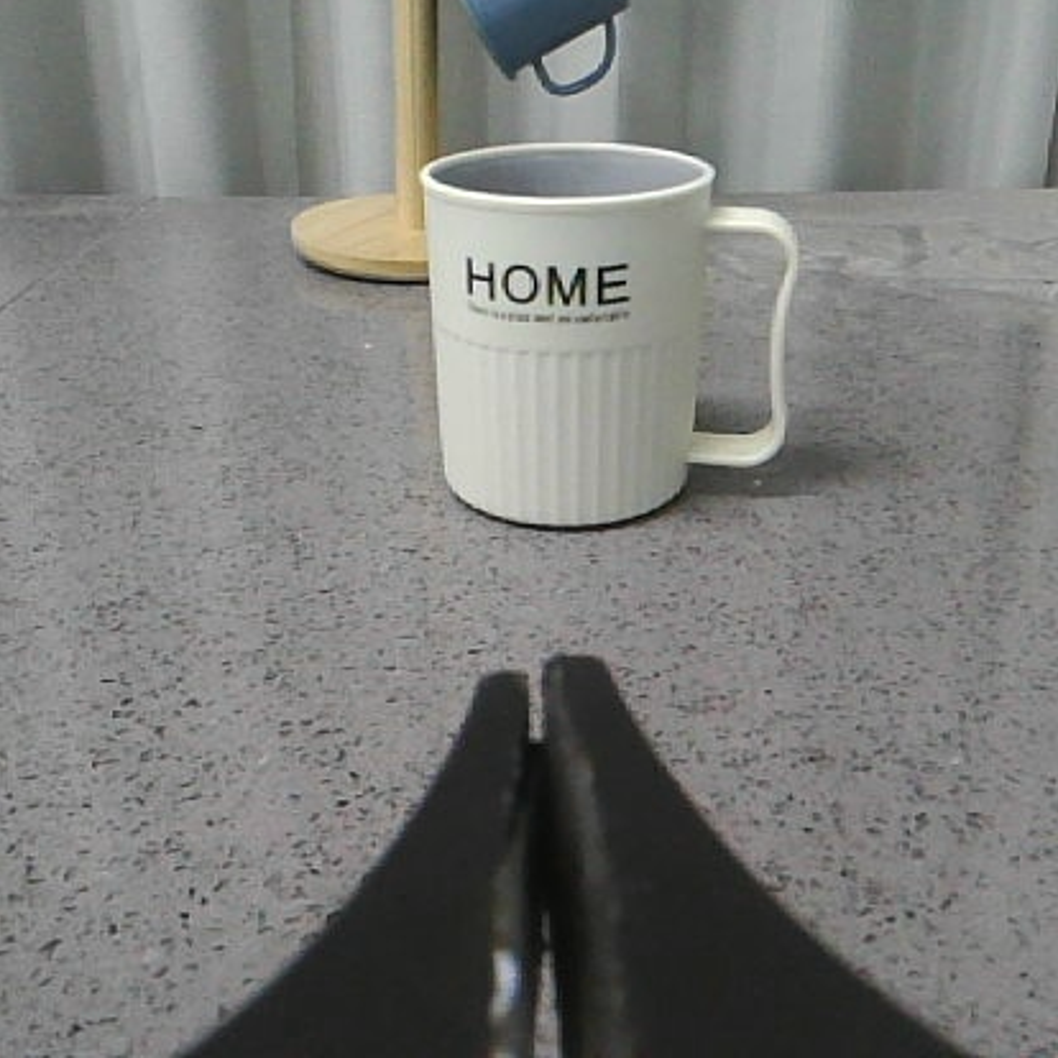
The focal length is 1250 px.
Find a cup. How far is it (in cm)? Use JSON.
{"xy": [566, 246], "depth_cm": 32.9}
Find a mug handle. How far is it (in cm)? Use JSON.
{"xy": [709, 445], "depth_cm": 38.6}
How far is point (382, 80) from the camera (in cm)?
77.2
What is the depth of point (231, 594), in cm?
33.1
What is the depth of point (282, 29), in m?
0.77
